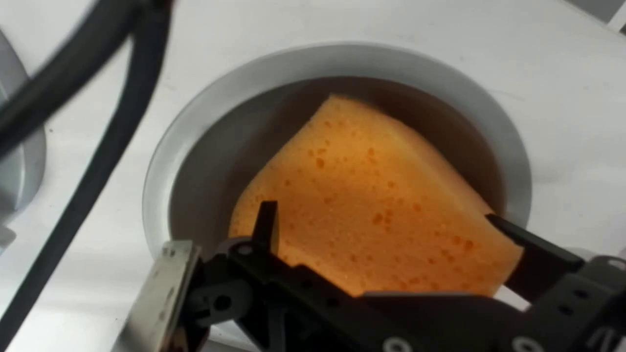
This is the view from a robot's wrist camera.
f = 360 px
1. How far are the orange sponge at (x=371, y=195) and the point at (x=453, y=157) from each other? Tell me briefly.
I'd say 3.8 cm.
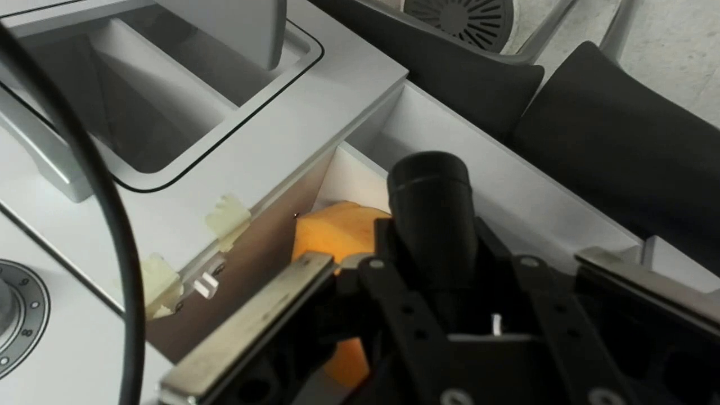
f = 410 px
2. How far are the black bottle at (x=431, y=197) and the point at (x=358, y=40) from each other? Tell me briefly.
I'd say 27.9 cm.
